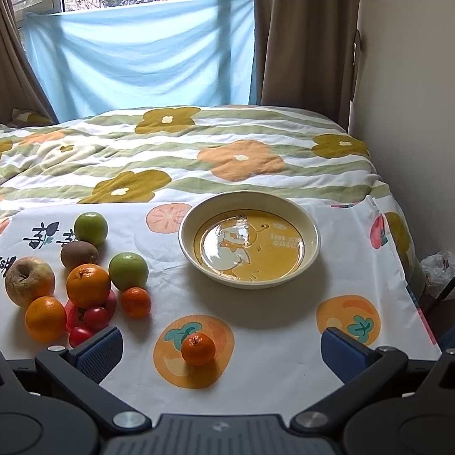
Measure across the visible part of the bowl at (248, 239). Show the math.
Physical size ≈ 19.9 cm
Edges: (179, 240), (320, 240)
Apparent size = 320 - 179 = 141 px
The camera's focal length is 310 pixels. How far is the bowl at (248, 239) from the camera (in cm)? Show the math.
Distance from the camera = focal length · physical size / apparent size = 310 · 19.9 / 141 = 43.8 cm
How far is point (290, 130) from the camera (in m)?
1.174
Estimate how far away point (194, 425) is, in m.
0.056
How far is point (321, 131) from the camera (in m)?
1.202
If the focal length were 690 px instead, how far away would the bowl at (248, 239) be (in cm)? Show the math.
Distance from the camera = focal length · physical size / apparent size = 690 · 19.9 / 141 = 97.4 cm
